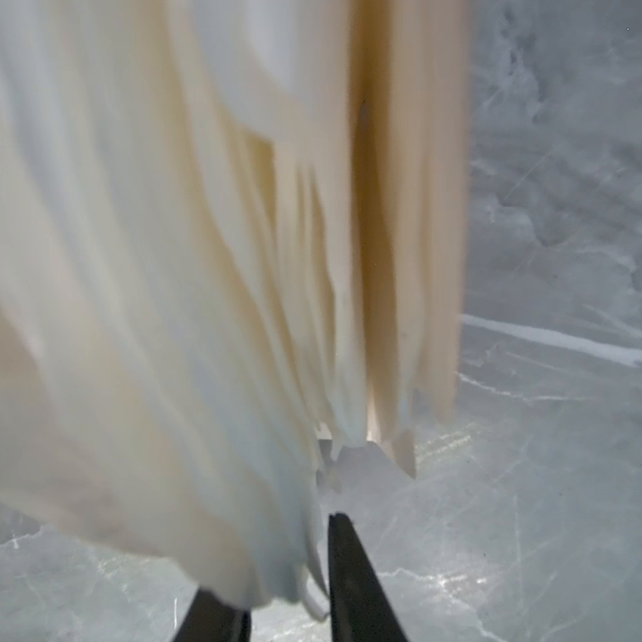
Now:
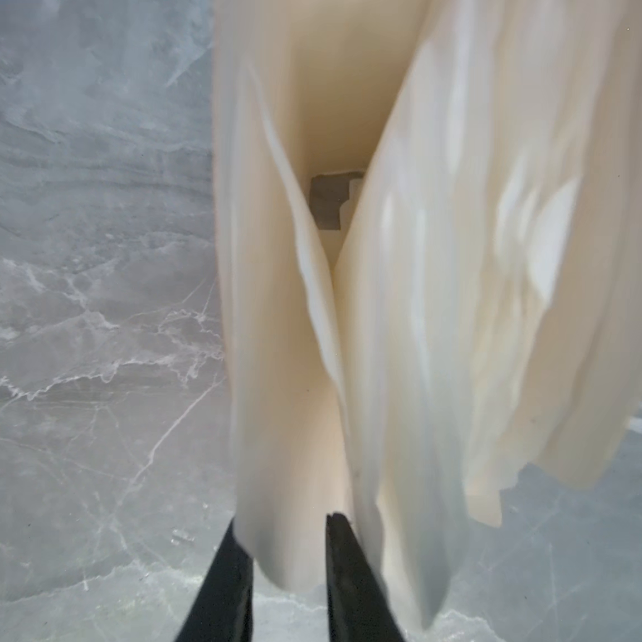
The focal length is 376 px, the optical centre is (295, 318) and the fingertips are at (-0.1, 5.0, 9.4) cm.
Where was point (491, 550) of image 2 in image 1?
[445, 504]
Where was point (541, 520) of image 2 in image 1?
[505, 469]
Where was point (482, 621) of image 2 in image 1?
[435, 580]
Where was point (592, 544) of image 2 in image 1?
[566, 495]
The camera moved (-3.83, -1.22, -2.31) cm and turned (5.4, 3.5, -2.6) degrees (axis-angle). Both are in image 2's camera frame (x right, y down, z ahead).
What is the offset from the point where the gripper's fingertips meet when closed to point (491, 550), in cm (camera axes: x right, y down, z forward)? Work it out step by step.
Match in image 1: (445, 504)
Lens distortion: small
With the camera's turn undone = (445, 504) rotated by (-5.4, -3.5, 2.6) degrees = (417, 552)
Shift in x = 417 - 491 = -74 px
Pixels from centre = 417 - 295 = 122 px
Depth = (focal length * move right - pixels from centre * move ahead) / shift = (376 * (-3.83) - 122 * (-2.31)) / (-74) = (-1440.08 - (-281.82)) / (-74) = -1158.26 / (-74) = 15.7 cm
Right of the camera: about 8.2 cm
Down from the camera: about 9.1 cm
From the fingertips = (right, down, depth) - fingertips = (8.2, 9.1, 15.7) - (-0.1, 5.0, 9.4) = (8.3, 4.1, 6.3) cm
Between the fingers? no
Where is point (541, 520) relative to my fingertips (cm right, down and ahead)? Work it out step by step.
Match in image 1: (505, 469)
Lens distortion: small
With the camera's turn undone = (505, 469) rotated by (-5.4, -3.5, 2.6) degrees = (476, 515)
Shift in x = 476 - 541 = -65 px
Pixels from centre = 476 - 295 = 181 px
Depth = (focal length * move right - pixels from centre * move ahead) / shift = (376 * (-3.83) - 181 * (-2.31)) / (-65) = (-1440.08 - (-418.11)) / (-65) = -1021.97 / (-65) = 15.7 cm
Right of the camera: about 10.3 cm
Down from the camera: about 7.9 cm
From the fingertips = (right, down, depth) - fingertips = (10.3, 7.9, 15.7) - (-0.1, 5.0, 9.4) = (10.4, 2.9, 6.3) cm
Between the fingers? no
